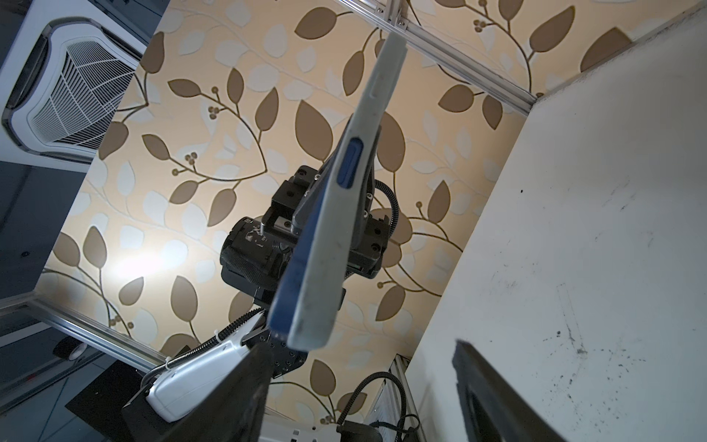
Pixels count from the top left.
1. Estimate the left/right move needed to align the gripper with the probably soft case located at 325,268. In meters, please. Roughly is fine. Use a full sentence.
Compared with the fingertips, the probably soft case located at 325,268 sits off to the side by 0.01 meters left.
